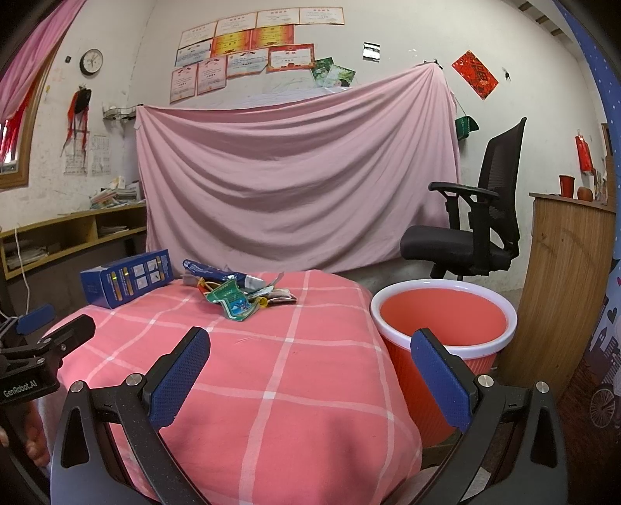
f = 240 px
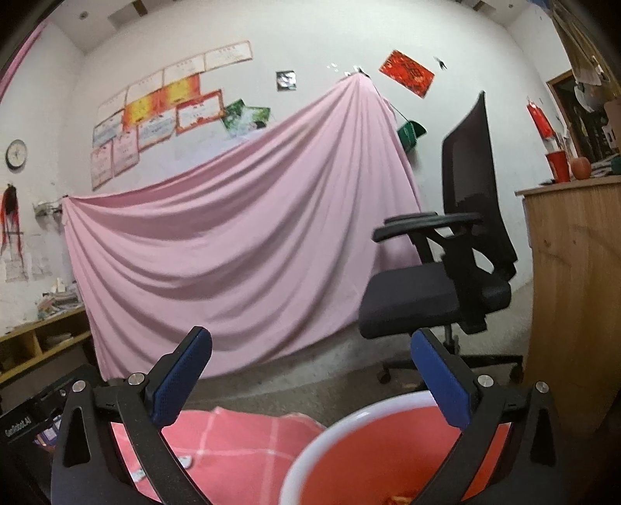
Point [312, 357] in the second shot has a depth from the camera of 109.8cm.
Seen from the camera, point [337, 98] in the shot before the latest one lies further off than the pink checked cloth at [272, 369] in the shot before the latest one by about 85.1cm.
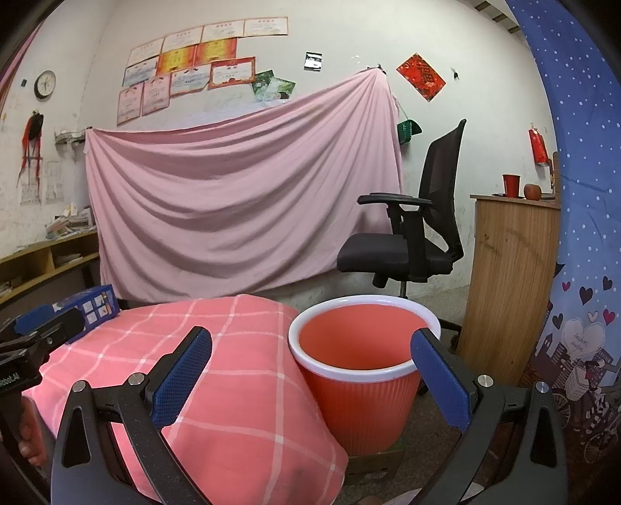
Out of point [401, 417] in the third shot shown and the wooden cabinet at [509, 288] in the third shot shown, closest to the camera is point [401, 417] in the third shot shown.
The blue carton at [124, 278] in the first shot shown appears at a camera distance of 35.7cm.
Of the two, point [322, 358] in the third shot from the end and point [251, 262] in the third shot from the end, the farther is point [251, 262] in the third shot from the end.
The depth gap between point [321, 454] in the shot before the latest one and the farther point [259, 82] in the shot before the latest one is 77.5cm.
